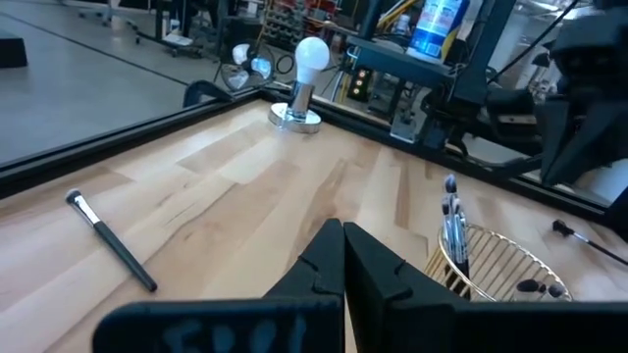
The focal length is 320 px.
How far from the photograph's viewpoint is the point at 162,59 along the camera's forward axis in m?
3.470

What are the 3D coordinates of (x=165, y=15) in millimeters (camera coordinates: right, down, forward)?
(-1775, -1926, 3689)

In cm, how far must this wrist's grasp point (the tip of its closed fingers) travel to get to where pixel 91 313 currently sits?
18.4

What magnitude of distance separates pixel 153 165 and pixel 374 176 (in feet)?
0.988

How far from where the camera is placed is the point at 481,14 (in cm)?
53.6

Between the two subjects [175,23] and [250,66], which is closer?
[250,66]

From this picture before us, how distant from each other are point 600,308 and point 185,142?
1.423 ft

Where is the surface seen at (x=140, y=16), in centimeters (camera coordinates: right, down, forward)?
(-229.4, -212.9, 409.9)

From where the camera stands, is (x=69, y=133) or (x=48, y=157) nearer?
(x=48, y=157)

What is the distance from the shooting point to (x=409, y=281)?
6.5cm

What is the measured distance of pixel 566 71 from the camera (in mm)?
285

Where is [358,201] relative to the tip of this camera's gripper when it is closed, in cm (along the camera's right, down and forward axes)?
(4.3, 0.9, 29.8)

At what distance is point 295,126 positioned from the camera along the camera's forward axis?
552 millimetres

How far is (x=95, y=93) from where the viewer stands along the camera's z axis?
233.3 centimetres

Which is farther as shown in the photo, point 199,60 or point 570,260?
point 199,60

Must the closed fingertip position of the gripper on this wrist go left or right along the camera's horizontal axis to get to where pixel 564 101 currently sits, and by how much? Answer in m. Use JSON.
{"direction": "right", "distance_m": 0.215}

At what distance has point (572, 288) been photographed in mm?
368

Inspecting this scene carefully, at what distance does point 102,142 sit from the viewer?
1.095 ft

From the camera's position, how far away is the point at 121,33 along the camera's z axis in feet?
12.736

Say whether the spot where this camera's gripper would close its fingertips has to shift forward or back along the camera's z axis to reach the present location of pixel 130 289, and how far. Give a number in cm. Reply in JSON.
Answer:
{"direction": "forward", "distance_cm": 10.6}

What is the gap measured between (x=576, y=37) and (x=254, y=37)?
3704mm

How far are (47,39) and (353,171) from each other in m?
3.844

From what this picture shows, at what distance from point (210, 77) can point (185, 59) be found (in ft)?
2.110

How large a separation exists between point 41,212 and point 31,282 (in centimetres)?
7.4

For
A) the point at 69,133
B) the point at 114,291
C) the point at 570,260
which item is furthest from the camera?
the point at 69,133

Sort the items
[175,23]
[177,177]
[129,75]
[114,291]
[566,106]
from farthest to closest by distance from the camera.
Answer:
[175,23] > [129,75] > [177,177] > [566,106] > [114,291]

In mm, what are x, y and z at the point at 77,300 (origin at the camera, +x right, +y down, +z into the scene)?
(-152, 77, 199)
